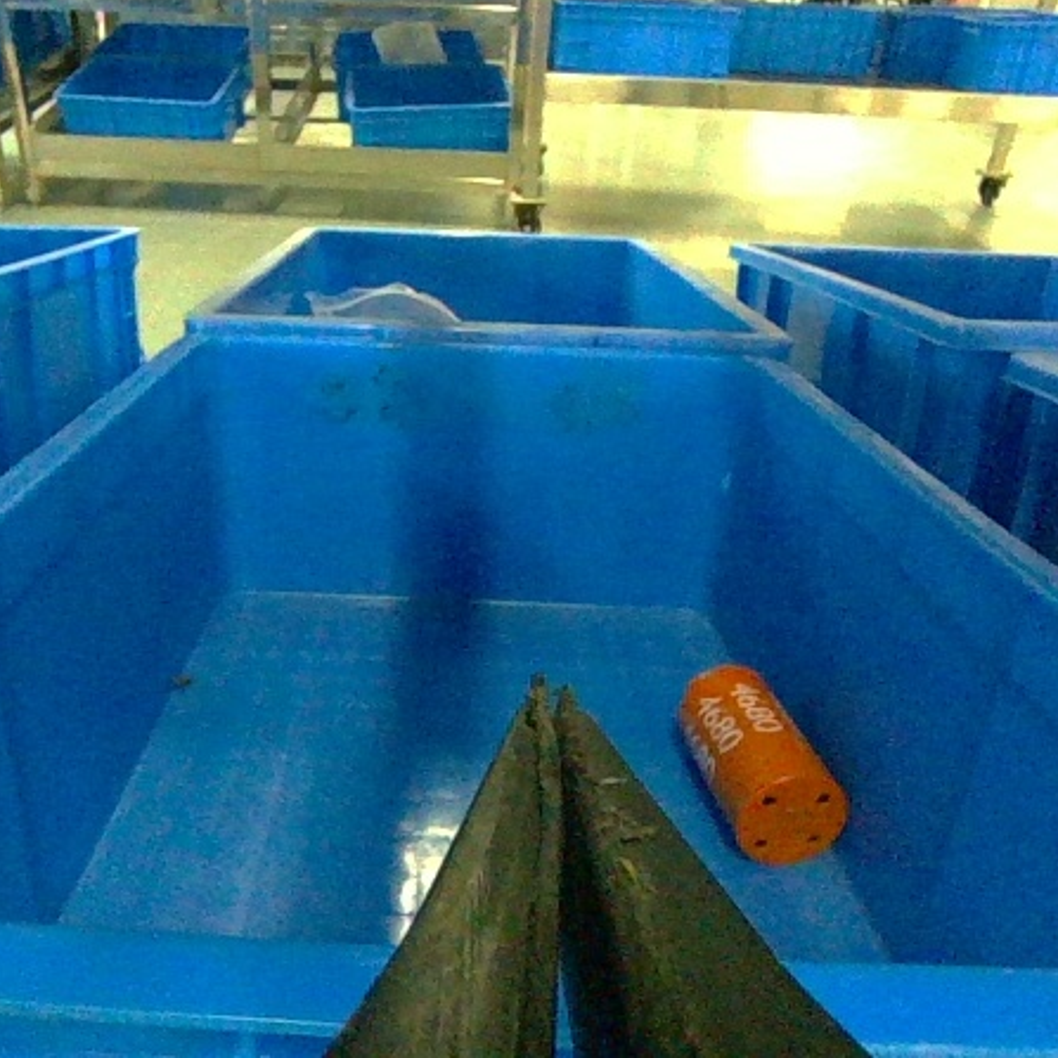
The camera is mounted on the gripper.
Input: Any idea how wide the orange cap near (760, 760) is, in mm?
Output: 43 mm
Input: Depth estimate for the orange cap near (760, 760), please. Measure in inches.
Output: 14.6 in
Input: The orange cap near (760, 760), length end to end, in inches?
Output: 3.4 in
